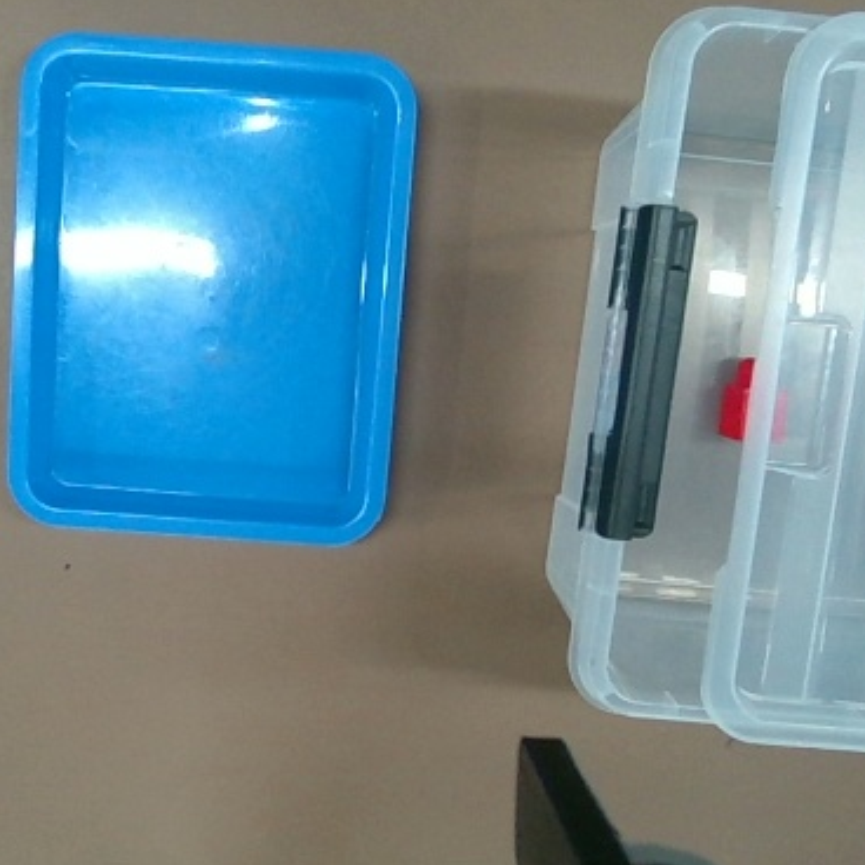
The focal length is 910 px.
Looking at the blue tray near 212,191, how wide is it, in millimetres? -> About 264 mm
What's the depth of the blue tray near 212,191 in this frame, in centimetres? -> About 63.5 cm
